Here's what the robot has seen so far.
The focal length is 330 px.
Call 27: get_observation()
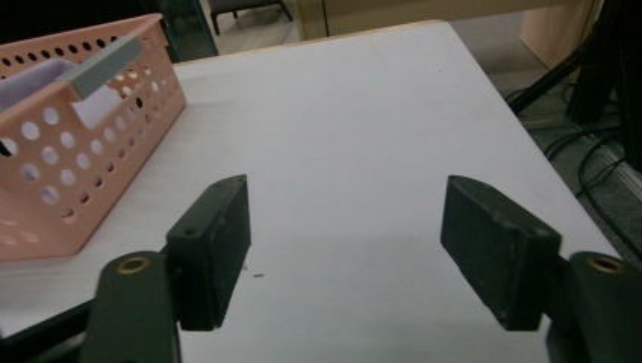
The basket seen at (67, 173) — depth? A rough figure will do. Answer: It's 192 millimetres away.
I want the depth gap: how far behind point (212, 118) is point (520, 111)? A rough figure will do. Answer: Point (520, 111) is farther by 951 millimetres.
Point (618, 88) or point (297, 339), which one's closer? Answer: Pretty sure it's point (297, 339).
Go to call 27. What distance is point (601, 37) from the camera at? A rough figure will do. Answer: Estimated at 985 millimetres.
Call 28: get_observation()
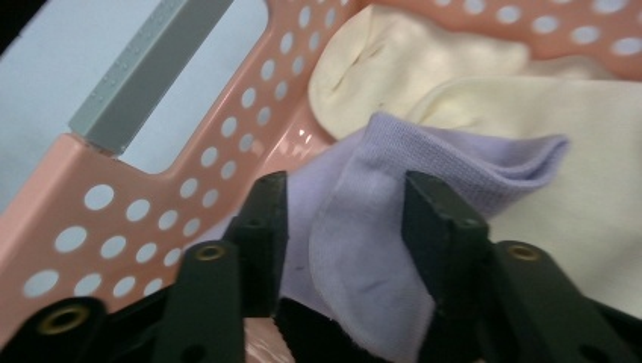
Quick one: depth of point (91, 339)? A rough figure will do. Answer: 52 millimetres.
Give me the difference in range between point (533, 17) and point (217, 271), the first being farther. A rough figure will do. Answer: About 70 millimetres further away.
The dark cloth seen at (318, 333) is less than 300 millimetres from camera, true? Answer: Yes
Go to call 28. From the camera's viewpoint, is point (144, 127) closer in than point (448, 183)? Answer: No
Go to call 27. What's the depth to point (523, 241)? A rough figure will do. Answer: It's roughly 67 millimetres from the lens.
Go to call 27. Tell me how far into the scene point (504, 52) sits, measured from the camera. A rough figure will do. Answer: Estimated at 1807 millimetres.
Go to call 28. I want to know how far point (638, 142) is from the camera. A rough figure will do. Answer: The camera is 115 millimetres from point (638, 142).
